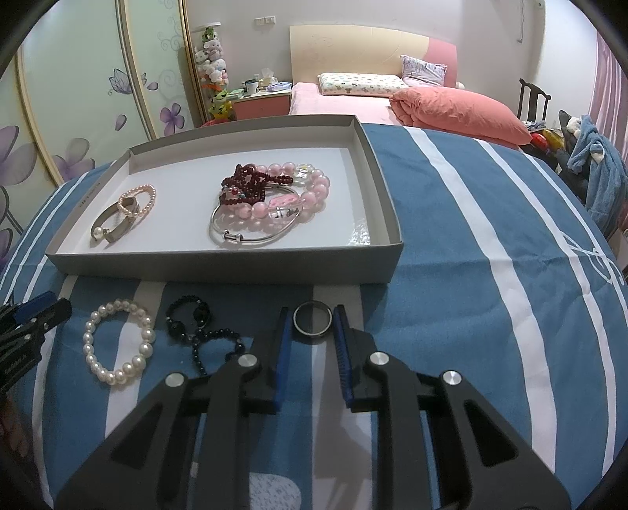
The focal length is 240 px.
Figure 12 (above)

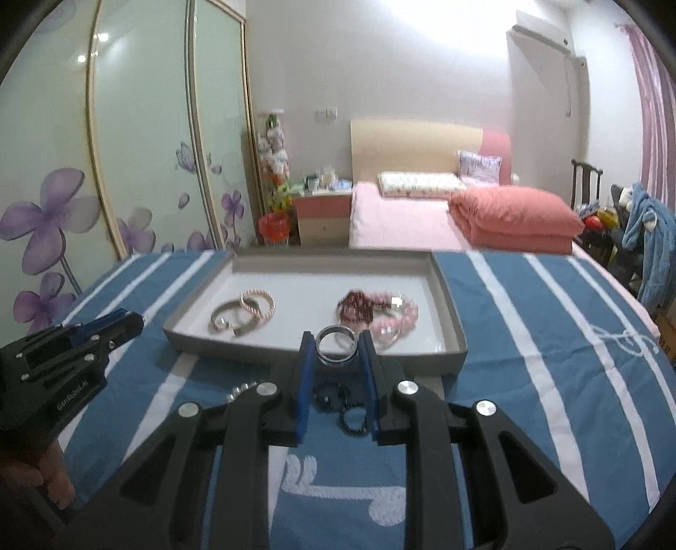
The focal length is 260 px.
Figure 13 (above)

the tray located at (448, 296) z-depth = 11.0 inches
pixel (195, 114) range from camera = 46.6 inches
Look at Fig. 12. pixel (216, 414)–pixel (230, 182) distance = 7.2 inches
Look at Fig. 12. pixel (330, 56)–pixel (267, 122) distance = 75.3 inches
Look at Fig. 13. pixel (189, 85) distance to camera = 42.2 inches
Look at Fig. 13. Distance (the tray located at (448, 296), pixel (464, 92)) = 93.5 inches
